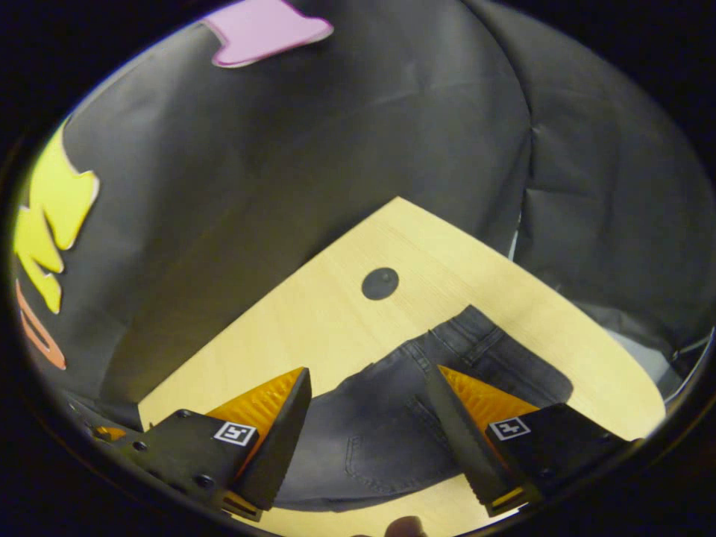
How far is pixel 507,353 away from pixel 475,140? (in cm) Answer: 47.1 cm.
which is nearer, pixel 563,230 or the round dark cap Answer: The round dark cap.
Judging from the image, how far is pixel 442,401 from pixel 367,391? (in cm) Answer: 14.3 cm.
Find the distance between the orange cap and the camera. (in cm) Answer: No orange cap in this image.
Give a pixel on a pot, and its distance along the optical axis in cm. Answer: No pot in view.
